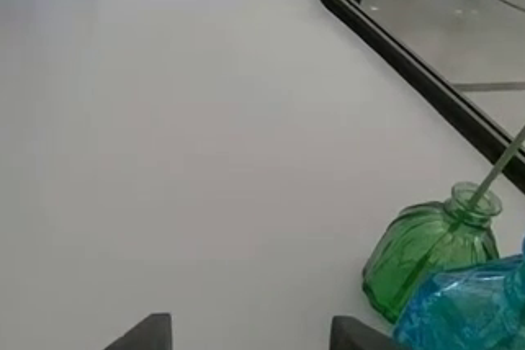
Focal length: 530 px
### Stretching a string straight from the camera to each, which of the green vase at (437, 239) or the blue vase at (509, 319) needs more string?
the green vase

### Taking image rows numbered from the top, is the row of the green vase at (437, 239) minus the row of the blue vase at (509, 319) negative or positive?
negative

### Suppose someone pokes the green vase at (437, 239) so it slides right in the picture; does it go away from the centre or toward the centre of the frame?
away from the centre

